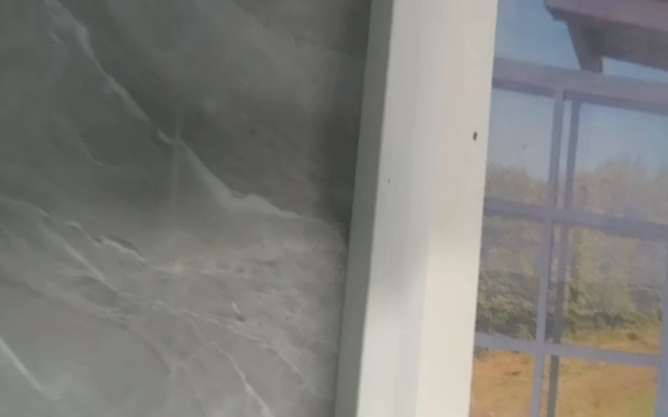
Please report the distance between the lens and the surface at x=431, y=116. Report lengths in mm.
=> around 192 mm
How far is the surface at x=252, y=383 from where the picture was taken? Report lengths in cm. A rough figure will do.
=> around 18 cm
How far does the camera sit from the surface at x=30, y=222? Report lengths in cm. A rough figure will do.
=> around 16 cm
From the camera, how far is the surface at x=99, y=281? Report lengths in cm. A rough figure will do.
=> around 17 cm
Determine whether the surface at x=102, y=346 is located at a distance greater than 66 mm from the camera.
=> yes
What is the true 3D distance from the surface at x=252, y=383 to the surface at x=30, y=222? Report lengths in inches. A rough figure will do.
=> around 3 in
